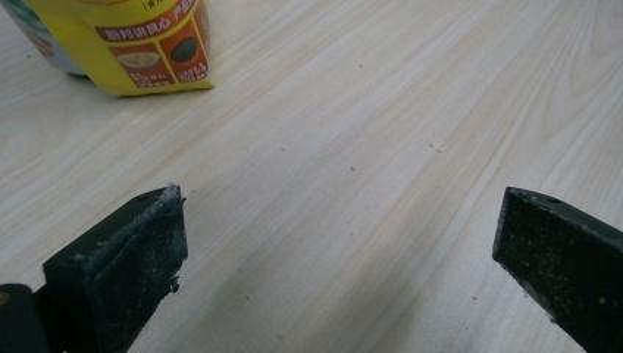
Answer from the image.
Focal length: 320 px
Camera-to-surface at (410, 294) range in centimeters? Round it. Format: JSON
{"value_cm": 12}

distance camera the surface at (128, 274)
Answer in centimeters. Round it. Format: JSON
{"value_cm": 6}

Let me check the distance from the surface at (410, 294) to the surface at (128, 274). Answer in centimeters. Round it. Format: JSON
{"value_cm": 10}

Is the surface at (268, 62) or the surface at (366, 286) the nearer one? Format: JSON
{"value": "surface at (366, 286)"}

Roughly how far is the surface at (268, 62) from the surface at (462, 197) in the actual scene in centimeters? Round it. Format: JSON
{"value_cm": 12}

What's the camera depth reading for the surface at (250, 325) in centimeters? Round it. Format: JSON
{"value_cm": 11}

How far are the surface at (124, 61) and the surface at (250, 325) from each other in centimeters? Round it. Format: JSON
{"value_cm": 11}

